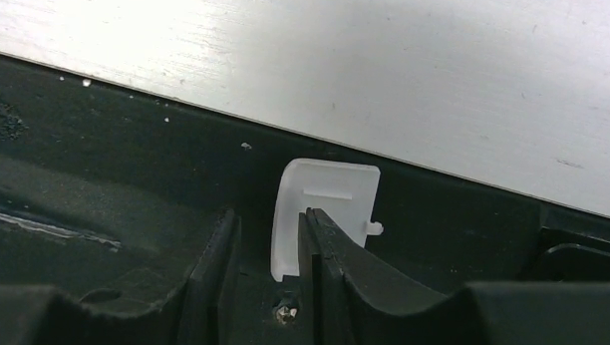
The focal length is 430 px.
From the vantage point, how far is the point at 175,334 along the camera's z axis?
0.199ft

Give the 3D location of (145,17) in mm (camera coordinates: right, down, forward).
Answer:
(-50, -48, 129)

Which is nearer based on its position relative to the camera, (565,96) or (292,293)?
(565,96)

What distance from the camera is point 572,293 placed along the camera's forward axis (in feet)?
0.117

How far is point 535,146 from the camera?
15.3cm

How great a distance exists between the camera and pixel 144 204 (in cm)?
15.9

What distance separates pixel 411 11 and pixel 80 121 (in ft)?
0.376

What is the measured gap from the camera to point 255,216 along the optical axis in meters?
0.163

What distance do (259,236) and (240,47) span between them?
0.072 m

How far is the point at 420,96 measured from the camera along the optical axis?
14.3cm

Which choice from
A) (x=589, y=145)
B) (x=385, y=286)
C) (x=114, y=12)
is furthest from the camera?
(x=589, y=145)

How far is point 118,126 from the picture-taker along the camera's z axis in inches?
5.73

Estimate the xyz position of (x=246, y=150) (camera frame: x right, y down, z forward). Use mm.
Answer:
(-21, -8, 151)

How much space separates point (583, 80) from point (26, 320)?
161 mm

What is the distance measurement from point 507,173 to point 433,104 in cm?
3.9

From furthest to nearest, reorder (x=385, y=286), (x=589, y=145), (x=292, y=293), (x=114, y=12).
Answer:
(x=292, y=293)
(x=589, y=145)
(x=114, y=12)
(x=385, y=286)

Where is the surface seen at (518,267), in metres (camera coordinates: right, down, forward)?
(0.083, 0.037, 0.174)

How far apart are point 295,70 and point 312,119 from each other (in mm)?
18

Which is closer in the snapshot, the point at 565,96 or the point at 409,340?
the point at 409,340

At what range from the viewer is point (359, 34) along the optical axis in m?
0.134

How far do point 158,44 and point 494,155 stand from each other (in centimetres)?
11.9

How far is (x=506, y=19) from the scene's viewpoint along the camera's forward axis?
0.133 meters

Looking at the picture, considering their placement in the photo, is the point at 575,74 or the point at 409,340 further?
the point at 575,74
